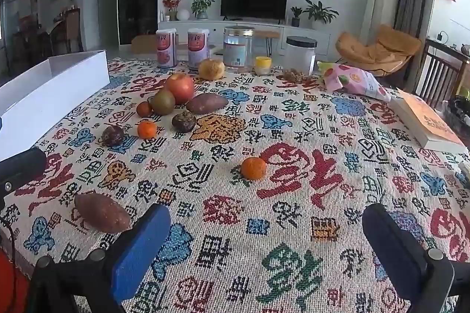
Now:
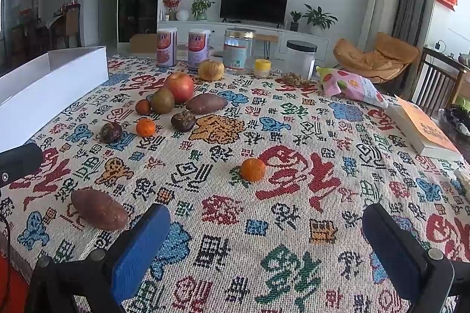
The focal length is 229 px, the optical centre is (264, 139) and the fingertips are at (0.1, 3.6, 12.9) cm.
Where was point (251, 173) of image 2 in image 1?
[252, 172]
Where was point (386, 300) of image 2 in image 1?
[389, 298]
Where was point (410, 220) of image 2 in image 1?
[414, 216]
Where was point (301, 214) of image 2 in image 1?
[303, 211]
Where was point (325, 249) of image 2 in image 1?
[327, 247]
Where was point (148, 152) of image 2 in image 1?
[150, 154]
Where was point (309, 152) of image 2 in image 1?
[311, 148]
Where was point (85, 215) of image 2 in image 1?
[88, 218]
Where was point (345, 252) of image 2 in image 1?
[347, 249]
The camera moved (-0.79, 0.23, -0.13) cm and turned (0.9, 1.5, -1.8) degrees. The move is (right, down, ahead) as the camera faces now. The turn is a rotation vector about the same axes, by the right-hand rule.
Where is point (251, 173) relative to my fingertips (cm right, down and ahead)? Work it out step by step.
Match in image 1: (252, 172)
Lens distortion: small
Corrected for the turn = (252, 172) rotated by (-0.9, -1.5, 1.8) degrees = (245, 175)
Parallax in x = 245 − 251 = -6 px, too small to triangulate
Depth by eye ≈ 29.1 cm
Right of the camera = (x − centre x) × depth ÷ focal length = (251 − 264) × 29.1 ÷ 229 = -1.7 cm
Down from the camera = (y − centre y) × depth ÷ focal length = (173 − 139) × 29.1 ÷ 229 = 4.3 cm
Offset = (right, down, depth) − fingertips = (-1.7, 4.3, 29.1) − (0.1, 3.6, 12.9) = (-1.8, 0.7, 16.2) cm
Between the fingers? no
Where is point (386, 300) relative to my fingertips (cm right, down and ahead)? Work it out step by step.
Match in image 1: (389, 298)
Lens distortion: too large to triangulate
Depth by eye ≈ 16.6 cm
Right of the camera ≈ 12.5 cm
Down from the camera ≈ 16.5 cm
Offset = (right, down, depth) − fingertips = (12.5, 16.5, 16.6) − (0.1, 3.6, 12.9) = (12.4, 12.9, 3.7) cm
Between the fingers? no
